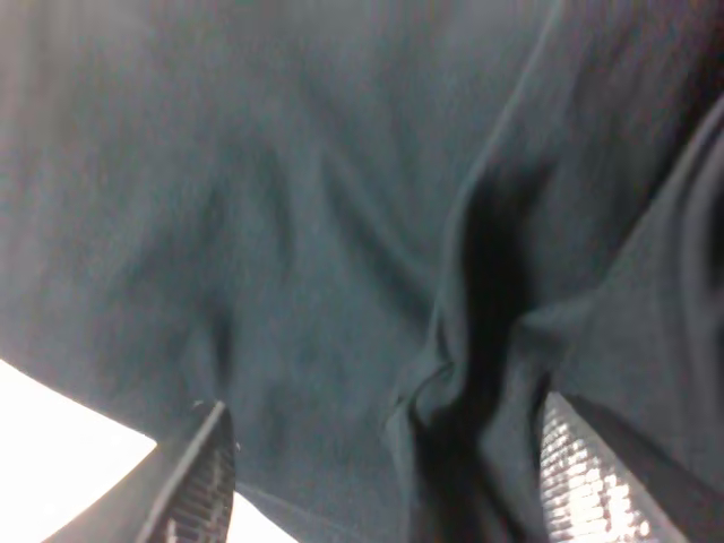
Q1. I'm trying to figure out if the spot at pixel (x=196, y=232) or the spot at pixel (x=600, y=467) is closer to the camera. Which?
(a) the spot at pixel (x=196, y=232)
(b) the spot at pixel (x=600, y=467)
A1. (b) the spot at pixel (x=600, y=467)

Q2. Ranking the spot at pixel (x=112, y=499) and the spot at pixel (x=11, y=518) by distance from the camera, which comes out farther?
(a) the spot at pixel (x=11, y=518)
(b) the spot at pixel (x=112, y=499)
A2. (a) the spot at pixel (x=11, y=518)

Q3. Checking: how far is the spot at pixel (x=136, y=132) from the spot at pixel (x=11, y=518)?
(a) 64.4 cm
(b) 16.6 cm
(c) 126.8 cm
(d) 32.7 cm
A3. (b) 16.6 cm

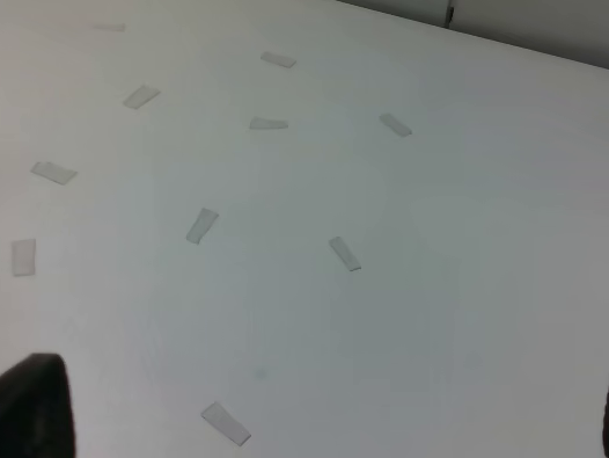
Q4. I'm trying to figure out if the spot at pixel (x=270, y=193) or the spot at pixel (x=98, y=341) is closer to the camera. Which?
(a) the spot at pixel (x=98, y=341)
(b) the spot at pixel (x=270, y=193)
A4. (a) the spot at pixel (x=98, y=341)

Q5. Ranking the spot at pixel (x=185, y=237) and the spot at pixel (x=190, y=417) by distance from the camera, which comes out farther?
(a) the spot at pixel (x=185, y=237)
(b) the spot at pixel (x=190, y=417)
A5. (a) the spot at pixel (x=185, y=237)

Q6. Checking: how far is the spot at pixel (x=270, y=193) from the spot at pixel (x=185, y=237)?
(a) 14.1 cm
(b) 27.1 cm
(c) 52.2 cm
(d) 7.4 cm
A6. (d) 7.4 cm

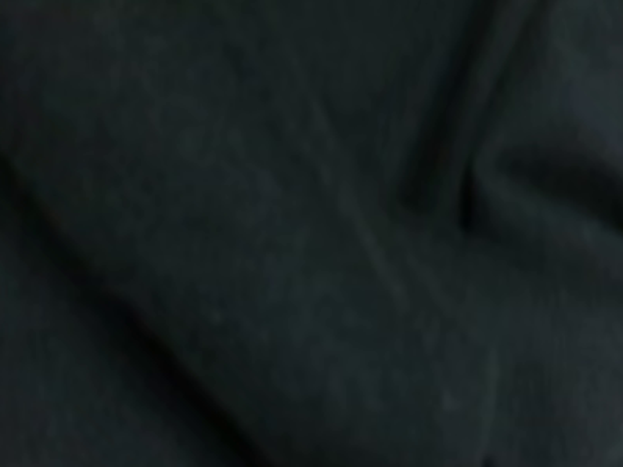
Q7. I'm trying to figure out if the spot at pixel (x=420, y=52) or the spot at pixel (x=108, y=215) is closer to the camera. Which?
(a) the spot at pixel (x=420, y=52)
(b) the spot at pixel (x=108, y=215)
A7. (b) the spot at pixel (x=108, y=215)

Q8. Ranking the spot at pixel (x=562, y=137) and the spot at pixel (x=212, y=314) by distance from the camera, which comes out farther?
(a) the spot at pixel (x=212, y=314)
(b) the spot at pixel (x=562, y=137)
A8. (b) the spot at pixel (x=562, y=137)

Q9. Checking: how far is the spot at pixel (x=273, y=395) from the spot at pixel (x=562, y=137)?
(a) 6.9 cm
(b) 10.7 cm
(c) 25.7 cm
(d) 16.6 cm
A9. (a) 6.9 cm

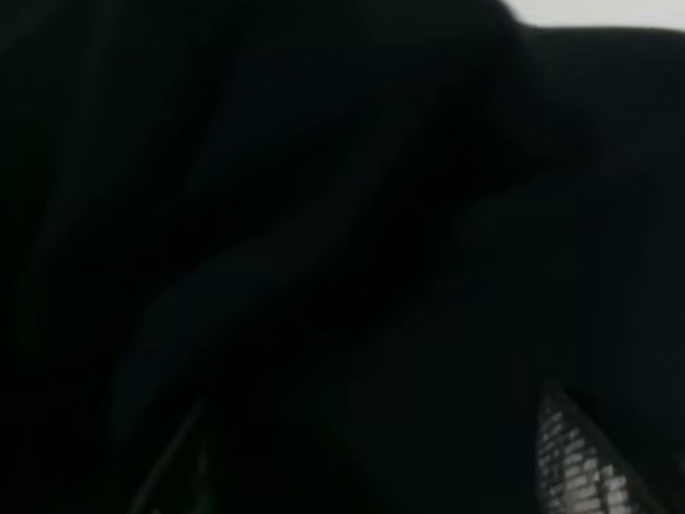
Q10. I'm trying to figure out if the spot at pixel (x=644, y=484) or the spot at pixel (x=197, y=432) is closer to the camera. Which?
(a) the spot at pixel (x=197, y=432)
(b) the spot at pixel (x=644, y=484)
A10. (b) the spot at pixel (x=644, y=484)

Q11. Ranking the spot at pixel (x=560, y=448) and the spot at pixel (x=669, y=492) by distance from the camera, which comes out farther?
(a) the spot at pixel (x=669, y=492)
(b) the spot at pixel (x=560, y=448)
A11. (b) the spot at pixel (x=560, y=448)

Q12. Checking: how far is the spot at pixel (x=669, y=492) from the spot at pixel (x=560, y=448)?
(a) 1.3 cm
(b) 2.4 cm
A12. (b) 2.4 cm

